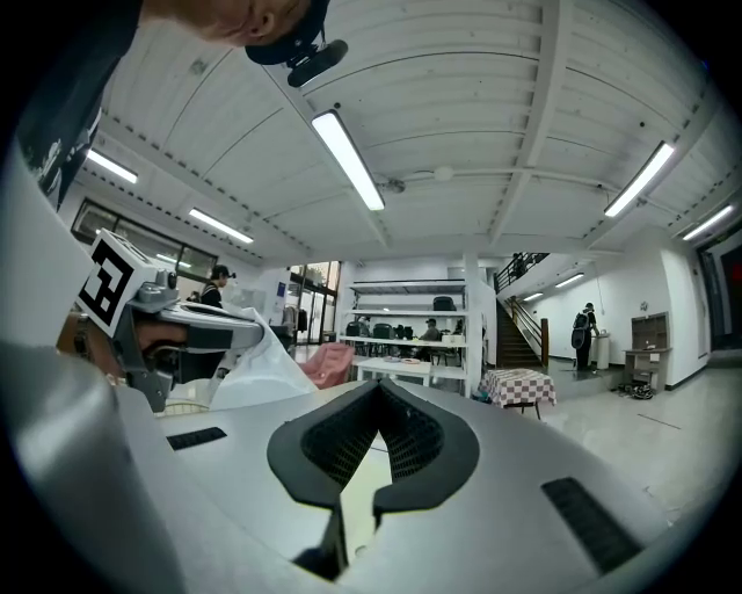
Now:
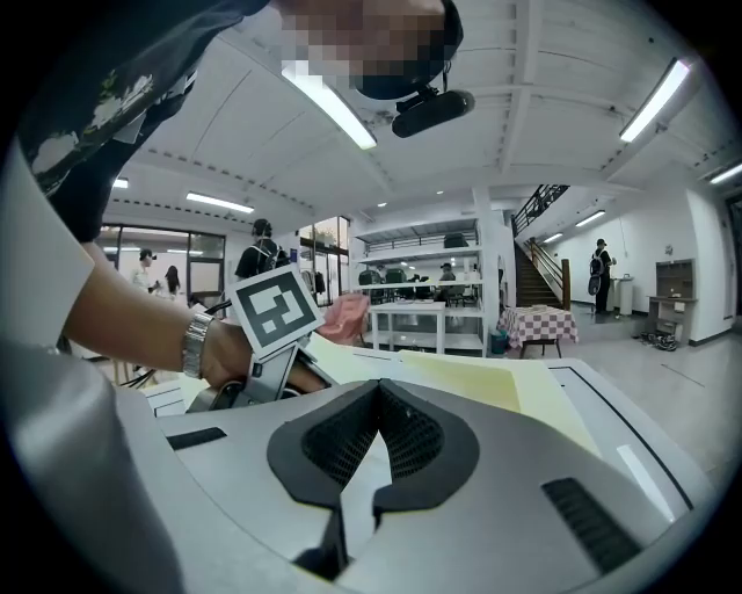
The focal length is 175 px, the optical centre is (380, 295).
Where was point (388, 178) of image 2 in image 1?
[387, 234]
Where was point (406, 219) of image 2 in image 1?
[396, 271]
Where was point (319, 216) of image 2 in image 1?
[314, 258]
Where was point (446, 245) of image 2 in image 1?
[436, 307]
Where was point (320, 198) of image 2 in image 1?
[319, 242]
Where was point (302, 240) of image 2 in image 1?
[292, 276]
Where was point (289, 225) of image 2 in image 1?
[283, 261]
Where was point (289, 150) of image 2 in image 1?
[299, 193]
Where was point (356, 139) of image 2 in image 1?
[366, 199]
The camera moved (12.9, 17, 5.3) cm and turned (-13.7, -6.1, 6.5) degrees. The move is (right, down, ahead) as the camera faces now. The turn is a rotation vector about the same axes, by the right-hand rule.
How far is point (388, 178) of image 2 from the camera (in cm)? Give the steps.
Match in image 1: (387, 234)
Lens distortion: too large to triangulate
Depth by eye ≈ 266.5 cm
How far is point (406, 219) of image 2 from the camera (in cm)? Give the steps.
Match in image 1: (396, 271)
Lens distortion: small
With the camera's turn undone = (396, 271) rotated by (13.7, 6.1, -6.5) degrees = (411, 222)
Disparity in x = 411 - 406 = 5 px, too small to triangulate
Depth by eye ≈ 639.5 cm
